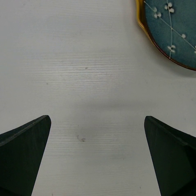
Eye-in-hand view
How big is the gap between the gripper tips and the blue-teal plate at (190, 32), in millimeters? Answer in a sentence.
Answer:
Measured at the fingertips, my distance to the blue-teal plate at (190, 32) is 236 mm.
